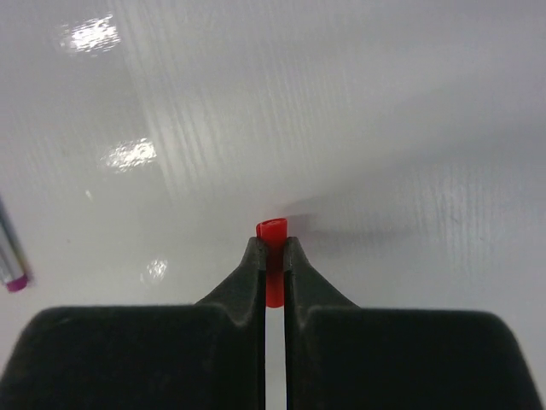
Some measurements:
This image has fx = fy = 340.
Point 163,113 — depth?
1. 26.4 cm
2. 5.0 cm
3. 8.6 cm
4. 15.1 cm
4.

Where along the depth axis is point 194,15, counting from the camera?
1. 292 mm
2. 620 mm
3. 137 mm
3.

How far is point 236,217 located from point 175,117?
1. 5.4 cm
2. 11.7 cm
1.

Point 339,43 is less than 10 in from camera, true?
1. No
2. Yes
2.

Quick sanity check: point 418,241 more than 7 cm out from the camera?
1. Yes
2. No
1.

